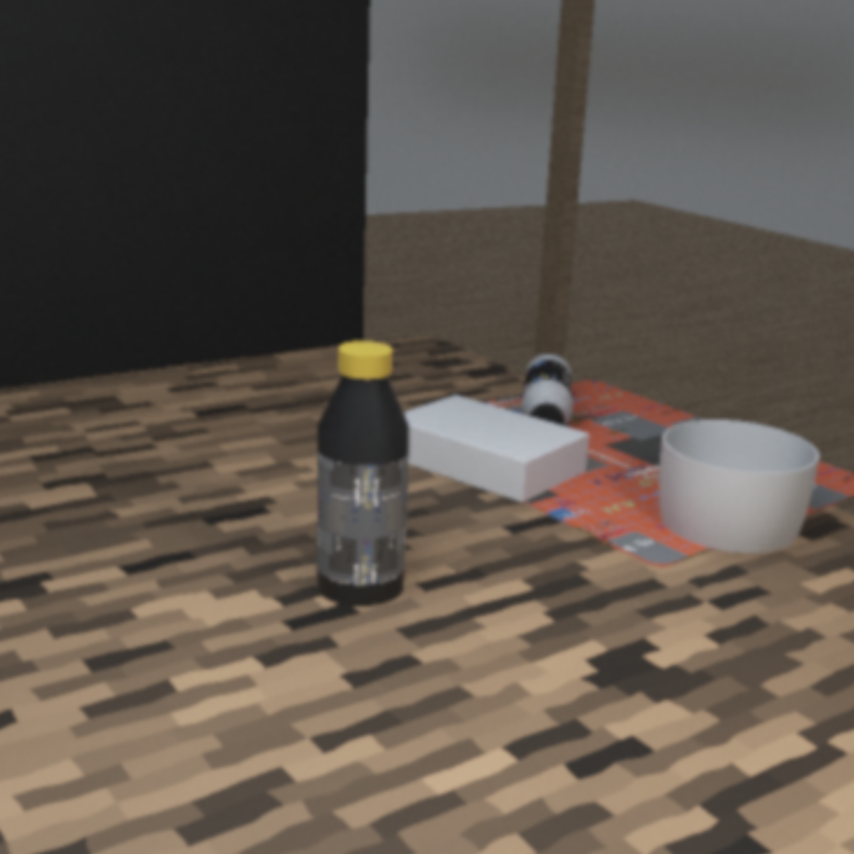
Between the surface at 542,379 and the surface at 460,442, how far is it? 6 inches.
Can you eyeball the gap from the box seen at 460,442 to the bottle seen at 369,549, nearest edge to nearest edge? 6 inches.
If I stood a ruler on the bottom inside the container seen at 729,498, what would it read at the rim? 2 inches.
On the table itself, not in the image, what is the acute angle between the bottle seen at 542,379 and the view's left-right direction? 84 degrees.
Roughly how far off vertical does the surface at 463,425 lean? 90 degrees.
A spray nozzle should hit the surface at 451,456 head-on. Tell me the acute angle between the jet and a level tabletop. 0 degrees.
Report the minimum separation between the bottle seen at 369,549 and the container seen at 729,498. 8 inches.
